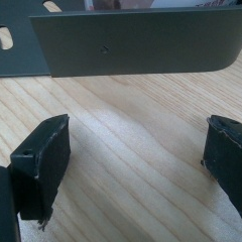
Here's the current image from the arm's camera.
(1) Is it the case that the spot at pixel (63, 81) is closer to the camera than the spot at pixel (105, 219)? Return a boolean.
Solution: false
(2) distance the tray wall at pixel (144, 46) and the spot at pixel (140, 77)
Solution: Estimated: 2.1 cm.
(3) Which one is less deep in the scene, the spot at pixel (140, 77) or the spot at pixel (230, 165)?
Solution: The spot at pixel (230, 165) is nearer.
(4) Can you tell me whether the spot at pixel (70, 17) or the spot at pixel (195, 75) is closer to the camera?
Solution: The spot at pixel (70, 17), I think.
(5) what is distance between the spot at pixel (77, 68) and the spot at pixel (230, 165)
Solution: My estimate is 9.1 cm.
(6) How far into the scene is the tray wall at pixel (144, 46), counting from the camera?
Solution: Somewhere near 11.4 cm.
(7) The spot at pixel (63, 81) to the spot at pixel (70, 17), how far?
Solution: roughly 4.1 cm
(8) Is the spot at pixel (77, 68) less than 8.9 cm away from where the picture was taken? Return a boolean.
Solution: false
